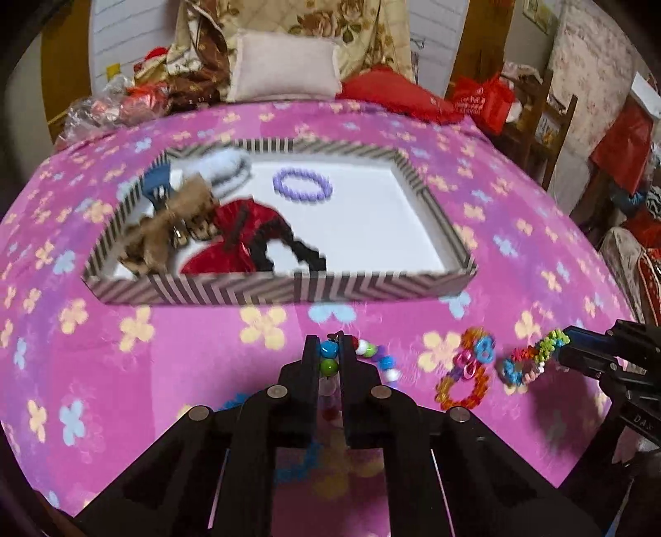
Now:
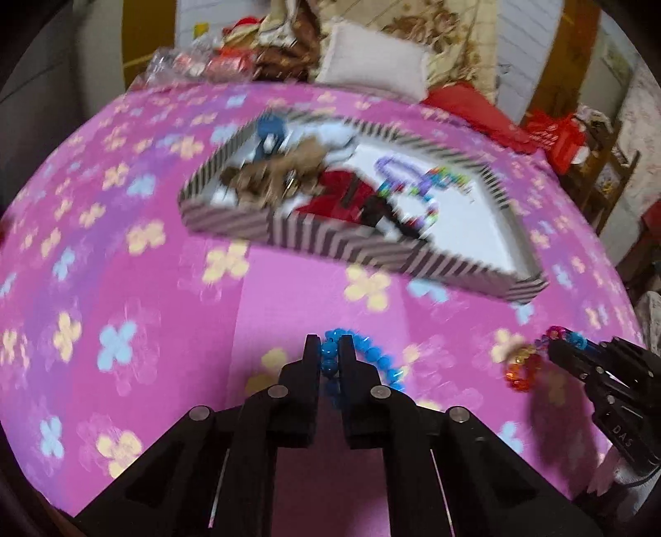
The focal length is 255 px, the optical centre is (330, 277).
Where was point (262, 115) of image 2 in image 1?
[155, 161]
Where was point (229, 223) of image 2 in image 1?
[127, 293]
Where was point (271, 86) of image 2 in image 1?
[181, 117]
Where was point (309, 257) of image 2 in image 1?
[204, 307]
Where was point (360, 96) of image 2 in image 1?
[266, 106]
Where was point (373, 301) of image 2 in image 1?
[269, 340]
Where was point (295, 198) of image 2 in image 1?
[188, 246]
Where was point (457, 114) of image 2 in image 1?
[371, 100]
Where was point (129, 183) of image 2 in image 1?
[55, 260]
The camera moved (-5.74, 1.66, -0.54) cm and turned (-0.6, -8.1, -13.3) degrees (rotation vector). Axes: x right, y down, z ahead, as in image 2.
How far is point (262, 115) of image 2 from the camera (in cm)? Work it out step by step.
Same point in image 1: (155, 161)
Lens distortion: too large to triangulate
Depth by eye ≈ 27.6 cm
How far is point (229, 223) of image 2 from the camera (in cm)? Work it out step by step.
Same point in image 1: (127, 293)
Lens distortion: too large to triangulate
Depth by eye ≈ 17.5 cm
